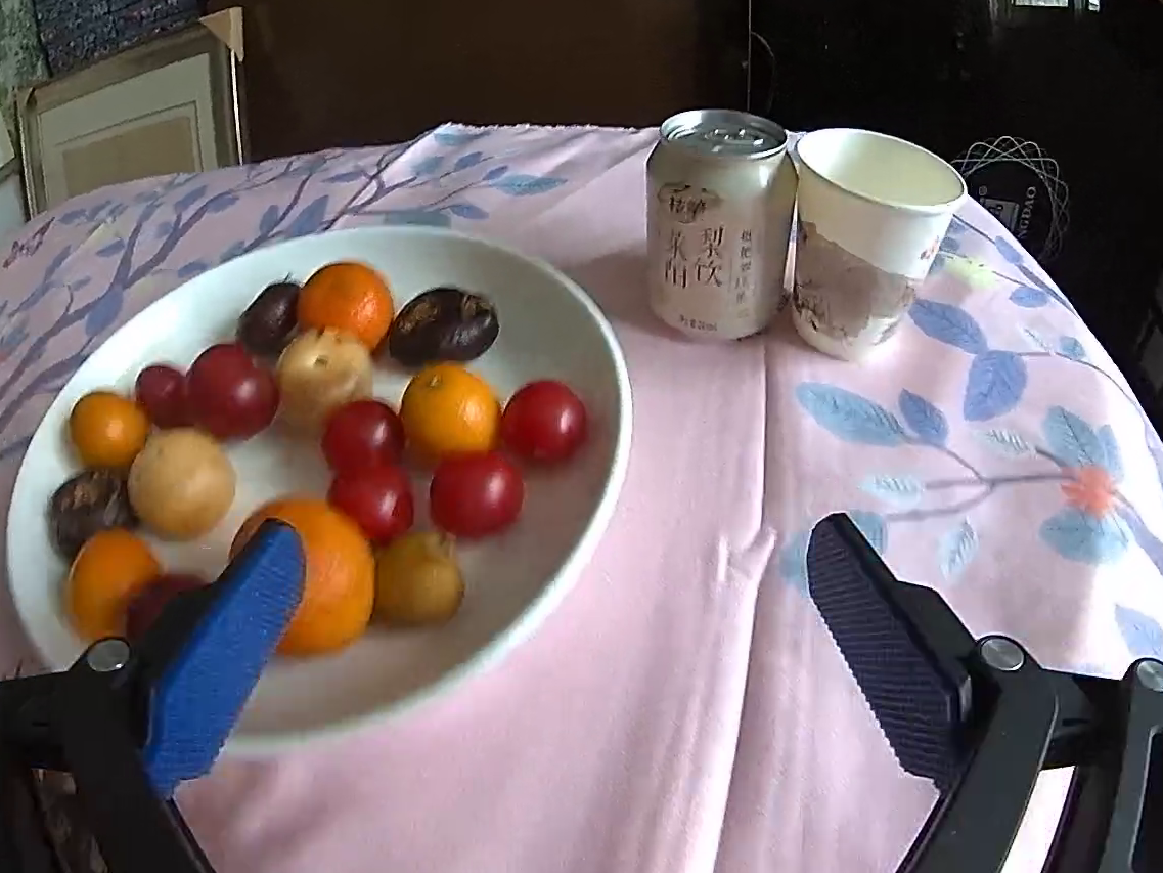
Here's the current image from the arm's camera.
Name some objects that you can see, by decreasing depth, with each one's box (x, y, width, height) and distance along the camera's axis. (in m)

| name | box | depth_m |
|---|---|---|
| dark brown fruit | [237, 280, 64, 76] | 0.265 |
| dark brown fruit | [387, 288, 113, 81] | 0.258 |
| white plate | [7, 227, 625, 527] | 0.257 |
| orange fruit | [297, 261, 99, 89] | 0.257 |
| red cherry tomato | [134, 364, 58, 65] | 0.235 |
| red cherry tomato | [187, 343, 92, 97] | 0.221 |
| red cherry tomato | [321, 399, 84, 75] | 0.210 |
| orange fruit | [69, 391, 81, 79] | 0.209 |
| red cherry tomato | [500, 380, 88, 83] | 0.208 |
| orange fruit | [400, 362, 100, 98] | 0.207 |
| paper cup | [792, 128, 173, 232] | 0.204 |
| red cherry tomato | [430, 451, 95, 87] | 0.188 |
| red cherry tomato | [327, 465, 87, 79] | 0.187 |
| dark brown fruit | [50, 469, 88, 93] | 0.186 |
| orange fruit | [66, 529, 97, 113] | 0.157 |
| orange fruit | [231, 496, 144, 160] | 0.150 |

